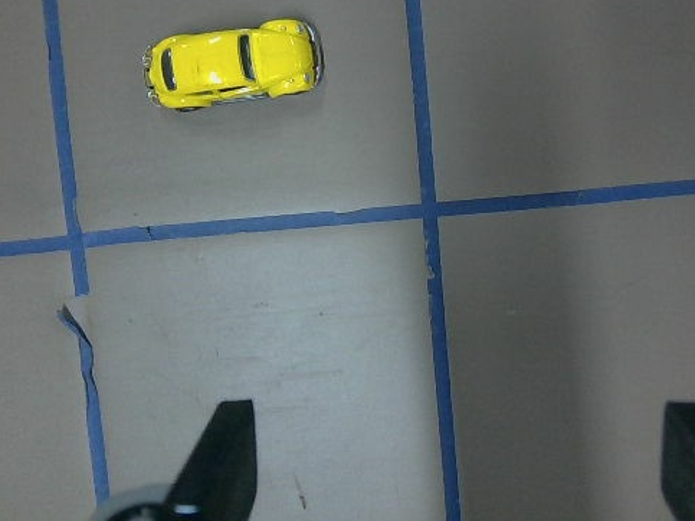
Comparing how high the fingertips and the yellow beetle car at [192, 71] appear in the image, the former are lower.
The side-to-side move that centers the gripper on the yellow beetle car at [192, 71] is 14.5 cm left.
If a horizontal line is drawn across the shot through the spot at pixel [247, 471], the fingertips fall above it.
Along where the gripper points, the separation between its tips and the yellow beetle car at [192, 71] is 26.6 cm.
